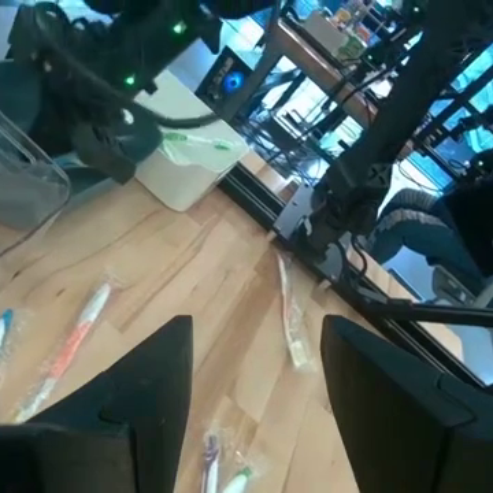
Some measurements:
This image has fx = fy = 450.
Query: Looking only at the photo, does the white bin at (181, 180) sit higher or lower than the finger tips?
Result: higher
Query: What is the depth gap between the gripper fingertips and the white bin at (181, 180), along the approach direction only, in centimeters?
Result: around 43.3 cm
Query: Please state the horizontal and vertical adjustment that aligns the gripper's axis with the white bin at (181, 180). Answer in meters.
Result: 0.064 m left, 0.047 m down
